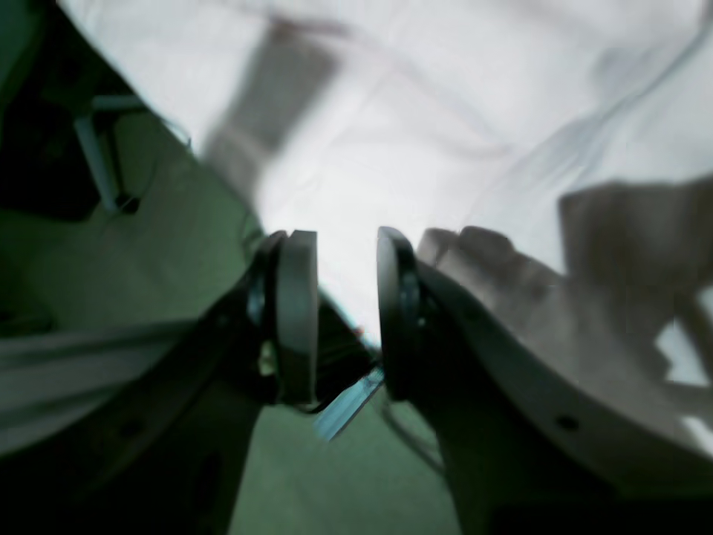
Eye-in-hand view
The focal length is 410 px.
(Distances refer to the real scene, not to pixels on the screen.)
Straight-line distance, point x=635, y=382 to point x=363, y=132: 18 cm.
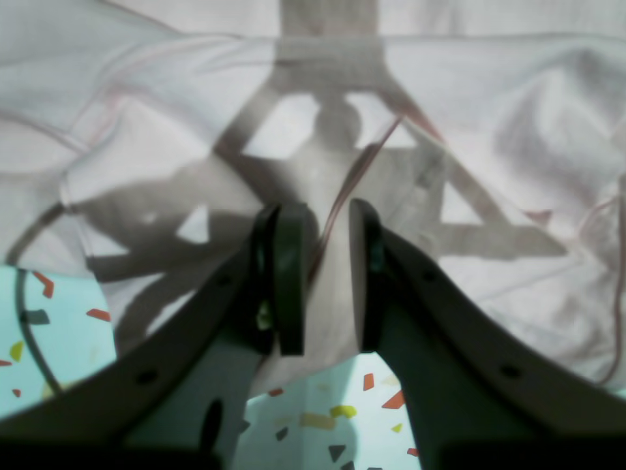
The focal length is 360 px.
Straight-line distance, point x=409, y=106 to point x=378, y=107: 1 cm.
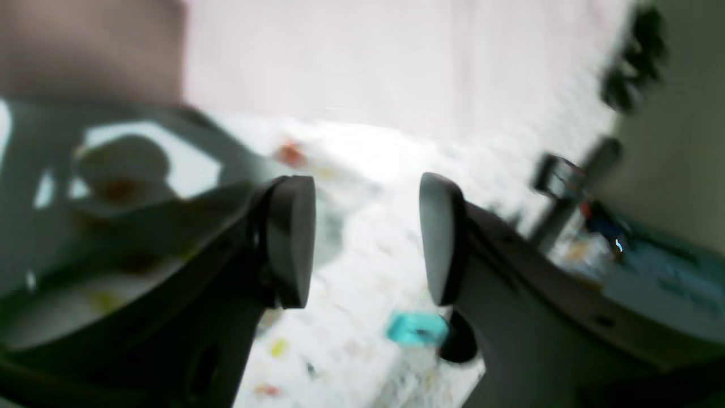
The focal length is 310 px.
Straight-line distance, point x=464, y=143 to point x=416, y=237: 7 cm.
